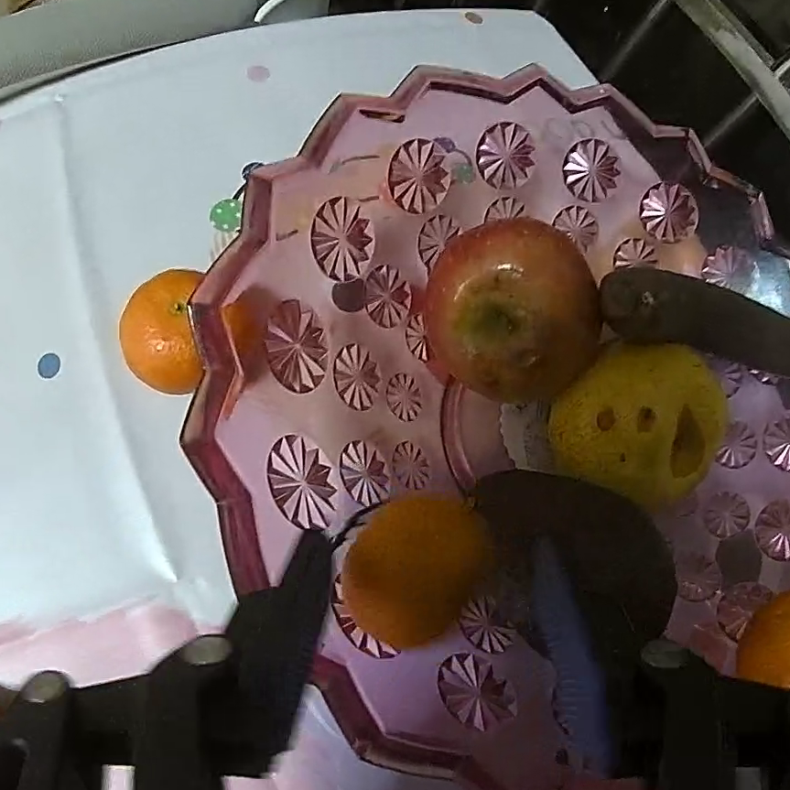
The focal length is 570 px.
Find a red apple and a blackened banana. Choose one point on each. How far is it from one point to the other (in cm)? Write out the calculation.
Red apple: pixel (514, 309), depth ~ 18.1 cm
Blackened banana: pixel (715, 323), depth ~ 20.1 cm
Offset across the image ~ 8.6 cm
Depth offset = 20.1 - 18.1 = 2.0 cm
Total distance = sqrt(offset across the image**2 + depth offset**2) = sqrt(8.6**2 + 2.0**2) = 8.8 cm
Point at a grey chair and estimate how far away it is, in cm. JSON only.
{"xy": [83, 30], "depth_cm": 21.1}
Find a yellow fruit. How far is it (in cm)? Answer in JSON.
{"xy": [637, 419], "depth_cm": 18.2}
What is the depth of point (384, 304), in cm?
20.7
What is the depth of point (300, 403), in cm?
16.9
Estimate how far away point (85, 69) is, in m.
0.222
